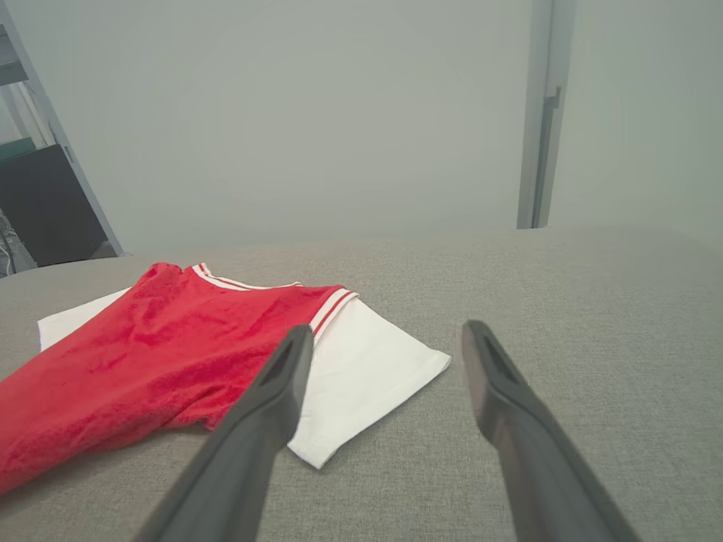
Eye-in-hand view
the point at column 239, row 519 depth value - 5.9 cm
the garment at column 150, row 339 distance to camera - 30.0 cm
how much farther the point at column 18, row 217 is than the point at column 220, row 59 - 67.6 cm
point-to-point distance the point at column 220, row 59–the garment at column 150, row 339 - 62.0 cm
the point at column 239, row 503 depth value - 6.0 cm
